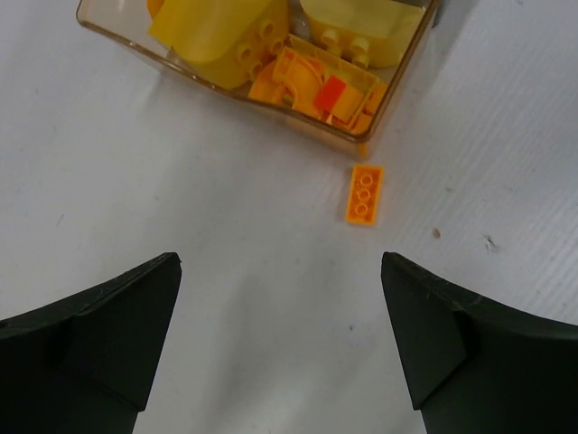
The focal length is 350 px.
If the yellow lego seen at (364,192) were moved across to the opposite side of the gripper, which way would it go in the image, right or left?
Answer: Left.
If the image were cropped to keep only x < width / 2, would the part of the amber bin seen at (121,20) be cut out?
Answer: No.
